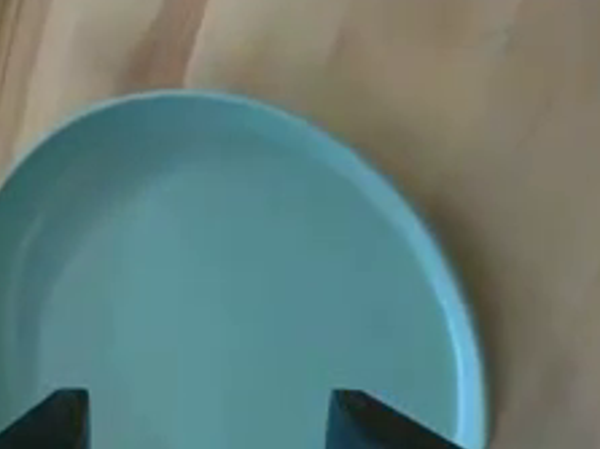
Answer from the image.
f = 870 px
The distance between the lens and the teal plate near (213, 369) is 29 cm.
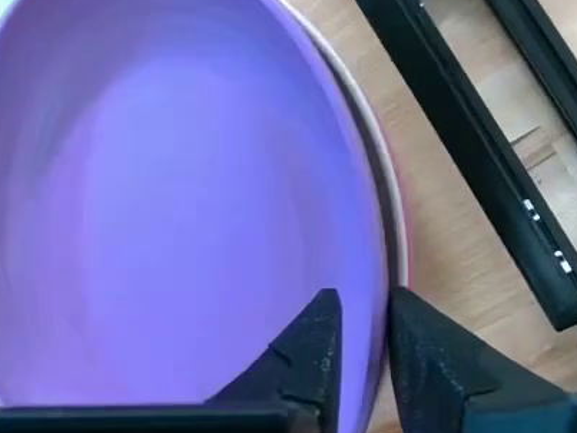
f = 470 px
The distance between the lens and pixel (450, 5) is 30 cm.
